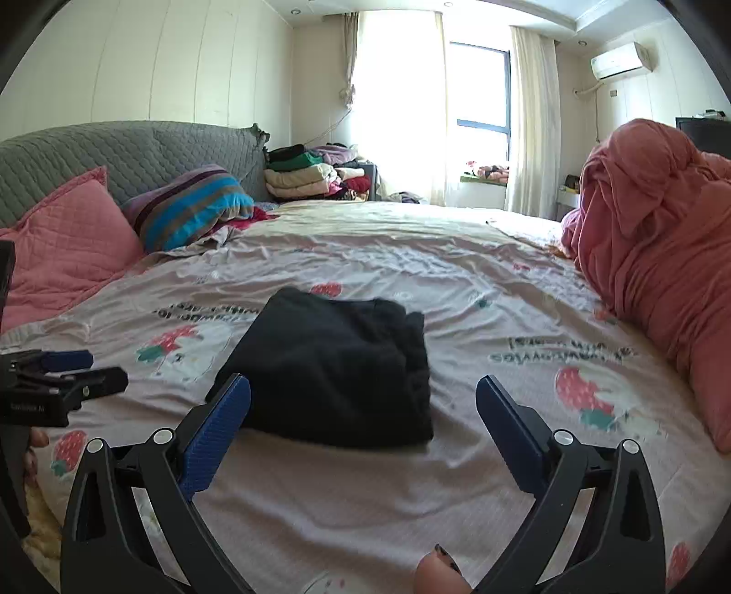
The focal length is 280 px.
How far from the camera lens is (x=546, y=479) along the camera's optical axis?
5.2 cm

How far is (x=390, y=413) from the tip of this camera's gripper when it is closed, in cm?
9.4

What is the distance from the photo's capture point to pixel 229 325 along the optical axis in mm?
408

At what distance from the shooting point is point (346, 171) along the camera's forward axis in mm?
2156

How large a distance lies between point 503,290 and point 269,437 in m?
0.497

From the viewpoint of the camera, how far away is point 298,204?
5.356 feet

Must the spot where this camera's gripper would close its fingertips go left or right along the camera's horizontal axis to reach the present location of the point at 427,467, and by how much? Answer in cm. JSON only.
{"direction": "right", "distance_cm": 5.0}

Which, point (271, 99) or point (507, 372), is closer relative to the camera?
point (507, 372)

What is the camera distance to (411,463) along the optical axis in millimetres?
193

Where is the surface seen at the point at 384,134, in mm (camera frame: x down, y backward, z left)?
(-1690, -2500, -213)

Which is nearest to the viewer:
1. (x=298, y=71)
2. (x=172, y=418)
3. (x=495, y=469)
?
(x=495, y=469)

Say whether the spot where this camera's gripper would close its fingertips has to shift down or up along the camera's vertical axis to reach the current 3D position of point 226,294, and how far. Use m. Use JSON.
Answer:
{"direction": "up", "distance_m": 0.047}

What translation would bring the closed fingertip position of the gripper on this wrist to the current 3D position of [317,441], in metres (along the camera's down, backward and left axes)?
(0.081, -0.082, 0.039)

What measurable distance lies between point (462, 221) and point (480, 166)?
1803 millimetres

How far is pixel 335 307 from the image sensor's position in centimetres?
37.8

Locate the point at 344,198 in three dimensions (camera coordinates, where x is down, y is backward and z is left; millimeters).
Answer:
(-753, -1970, 135)

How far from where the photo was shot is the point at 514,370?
0.306m

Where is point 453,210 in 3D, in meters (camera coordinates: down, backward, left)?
(-0.542, -1.571, -0.548)

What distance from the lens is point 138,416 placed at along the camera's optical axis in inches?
8.33

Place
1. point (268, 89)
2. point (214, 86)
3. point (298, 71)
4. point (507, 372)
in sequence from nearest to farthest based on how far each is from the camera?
point (507, 372) < point (214, 86) < point (268, 89) < point (298, 71)

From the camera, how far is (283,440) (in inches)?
8.48

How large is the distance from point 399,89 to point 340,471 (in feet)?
10.157

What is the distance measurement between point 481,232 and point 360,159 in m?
2.006

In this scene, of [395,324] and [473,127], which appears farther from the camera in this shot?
[473,127]

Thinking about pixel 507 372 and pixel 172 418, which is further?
pixel 507 372

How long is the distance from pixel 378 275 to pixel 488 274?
0.250 meters

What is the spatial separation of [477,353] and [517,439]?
294 millimetres
